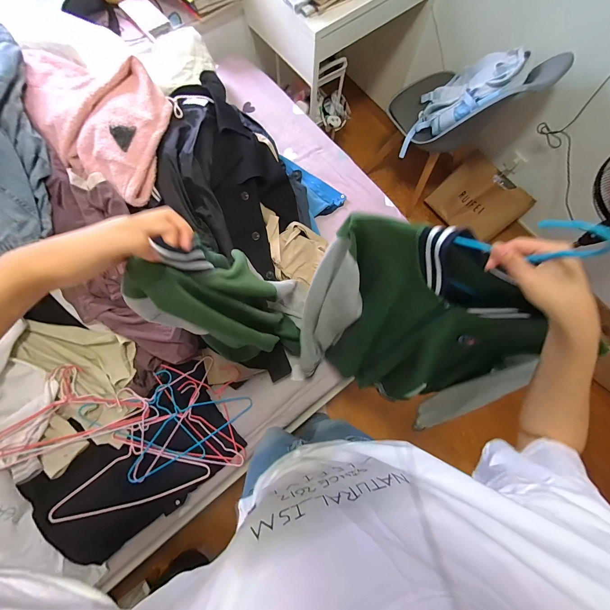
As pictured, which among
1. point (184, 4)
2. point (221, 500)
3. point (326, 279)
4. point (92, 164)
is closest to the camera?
point (326, 279)

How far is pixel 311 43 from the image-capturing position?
1.134m

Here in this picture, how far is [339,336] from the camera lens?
2.686ft

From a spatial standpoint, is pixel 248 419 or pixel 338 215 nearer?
pixel 248 419

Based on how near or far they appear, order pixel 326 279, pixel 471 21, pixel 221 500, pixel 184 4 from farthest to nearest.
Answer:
pixel 471 21 → pixel 184 4 → pixel 221 500 → pixel 326 279

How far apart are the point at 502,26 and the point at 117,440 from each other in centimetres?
227.3

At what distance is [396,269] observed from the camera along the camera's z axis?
476 millimetres

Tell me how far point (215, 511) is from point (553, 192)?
1.916m

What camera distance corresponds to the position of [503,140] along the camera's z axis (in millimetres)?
1413

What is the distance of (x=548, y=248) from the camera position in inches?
12.41

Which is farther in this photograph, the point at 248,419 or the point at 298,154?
the point at 298,154

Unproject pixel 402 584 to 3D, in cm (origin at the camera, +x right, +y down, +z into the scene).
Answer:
(6.1, 17.5, 18.6)

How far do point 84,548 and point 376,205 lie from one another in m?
1.451

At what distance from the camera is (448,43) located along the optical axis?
58.62 inches

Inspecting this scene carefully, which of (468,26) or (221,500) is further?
(468,26)

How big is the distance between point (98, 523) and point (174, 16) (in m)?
1.876

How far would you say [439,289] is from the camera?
18.06 inches

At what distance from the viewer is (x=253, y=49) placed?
4.742ft

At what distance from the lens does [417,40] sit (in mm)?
1531

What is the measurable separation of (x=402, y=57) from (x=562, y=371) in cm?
199.1

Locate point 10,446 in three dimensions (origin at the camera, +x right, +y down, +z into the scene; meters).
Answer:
(-0.839, 0.402, 0.845)

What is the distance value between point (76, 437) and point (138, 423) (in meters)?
0.173

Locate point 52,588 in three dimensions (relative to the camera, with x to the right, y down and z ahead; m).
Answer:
(-0.192, 0.215, 0.225)
